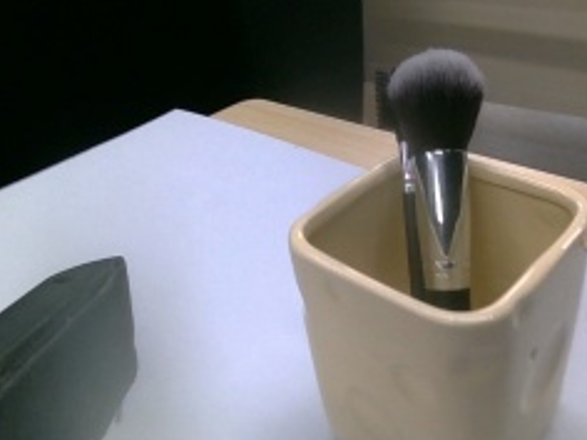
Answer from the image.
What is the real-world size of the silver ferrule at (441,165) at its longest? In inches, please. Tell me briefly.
Somewhere around 2.0 inches.
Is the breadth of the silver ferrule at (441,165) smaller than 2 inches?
yes
